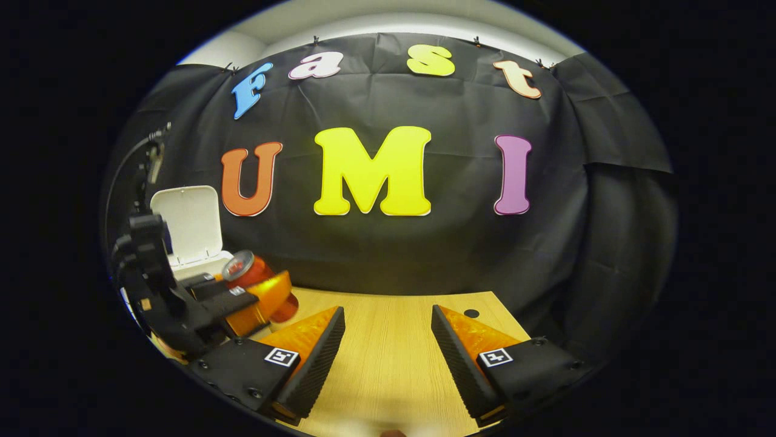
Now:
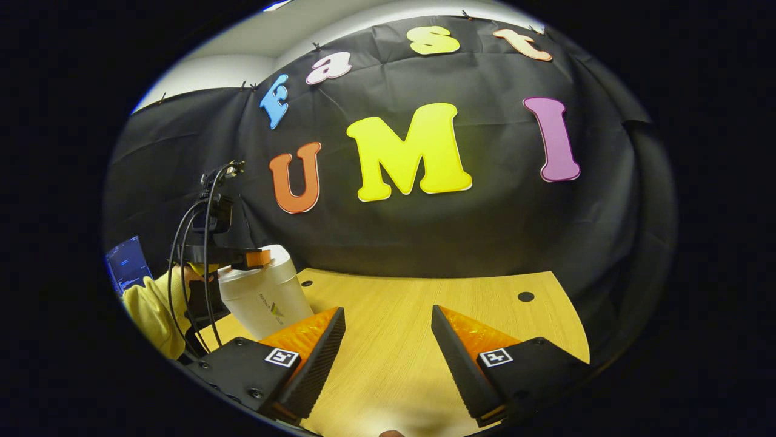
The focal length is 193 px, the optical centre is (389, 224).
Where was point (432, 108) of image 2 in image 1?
[408, 131]
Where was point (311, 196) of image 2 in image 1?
[262, 201]
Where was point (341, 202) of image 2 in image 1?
[294, 211]
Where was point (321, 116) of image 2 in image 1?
[291, 115]
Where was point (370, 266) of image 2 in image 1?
[316, 280]
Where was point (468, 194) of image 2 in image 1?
[424, 220]
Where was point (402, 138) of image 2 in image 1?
[371, 156]
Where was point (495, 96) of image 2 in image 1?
[470, 130]
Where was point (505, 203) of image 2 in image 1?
[457, 230]
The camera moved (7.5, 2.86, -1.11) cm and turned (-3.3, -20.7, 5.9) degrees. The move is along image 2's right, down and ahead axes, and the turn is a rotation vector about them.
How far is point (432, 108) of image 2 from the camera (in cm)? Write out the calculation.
In image 1: (408, 131)
Lens distortion: too large to triangulate
Estimated depth: about 49.0 cm
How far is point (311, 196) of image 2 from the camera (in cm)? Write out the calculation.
In image 1: (262, 201)
Lens distortion: too large to triangulate
Estimated depth: about 73.7 cm
